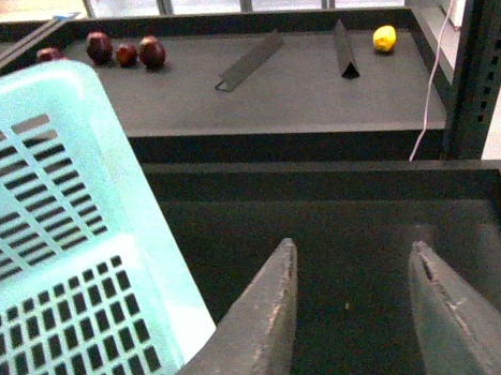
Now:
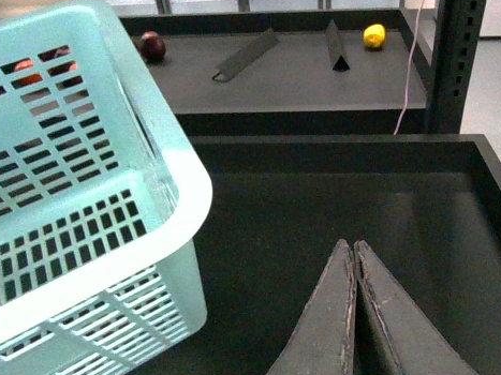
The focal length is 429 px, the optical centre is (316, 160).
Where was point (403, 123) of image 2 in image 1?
[422, 144]
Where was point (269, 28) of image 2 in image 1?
[274, 29]
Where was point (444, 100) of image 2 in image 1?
[467, 124]
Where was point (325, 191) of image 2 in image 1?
[339, 222]
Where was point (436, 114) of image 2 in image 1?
[457, 137]
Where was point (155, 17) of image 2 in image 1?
[153, 18]
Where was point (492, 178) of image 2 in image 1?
out of view
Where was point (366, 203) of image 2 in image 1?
[383, 236]
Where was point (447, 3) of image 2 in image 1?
[474, 22]
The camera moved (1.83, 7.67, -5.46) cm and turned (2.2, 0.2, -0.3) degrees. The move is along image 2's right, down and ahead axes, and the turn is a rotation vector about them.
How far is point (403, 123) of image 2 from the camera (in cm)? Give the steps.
Match in image 1: (422, 144)
Lens distortion: small
Without the rotation = (422, 144) rotated by (-2.2, -0.2, 0.3) degrees = (420, 161)
Shift in y = 161 - 123 = 38 px
Pixels from centre = 161 - 160 = 1 px
Depth = (focal length * move down - pixels from centre * move ahead) / shift = (429 * 7.67 - 1 * (-5.46)) / 38 = (3290.43 - (-5.46)) / 38 = 3295.89 / 38 = 86.7 cm
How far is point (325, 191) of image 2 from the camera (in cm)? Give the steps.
Match in image 1: (339, 222)
Lens distortion: small
Without the rotation = (339, 222) rotated by (-2.2, -0.2, 0.3) degrees = (337, 239)
Shift in y = 239 - 191 = 48 px
Pixels from centre = 239 - 160 = 79 px
Depth = (focal length * move down - pixels from centre * move ahead) / shift = (429 * 7.67 - 79 * (-5.46)) / 48 = (3290.43 - (-431.34)) / 48 = 3721.77 / 48 = 77.5 cm
